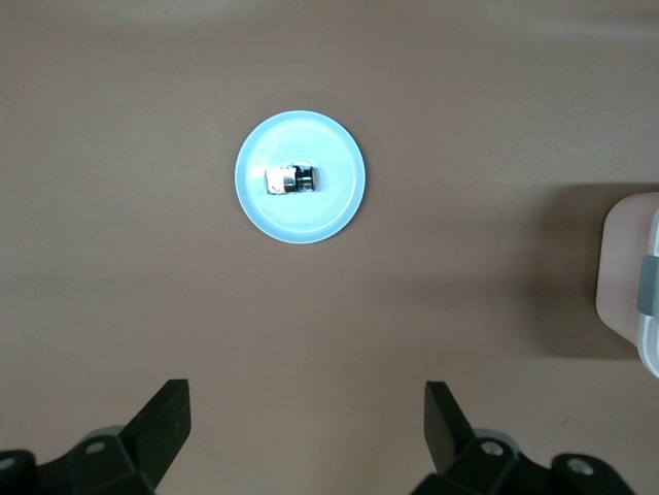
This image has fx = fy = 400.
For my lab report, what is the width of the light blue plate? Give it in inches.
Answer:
7.3
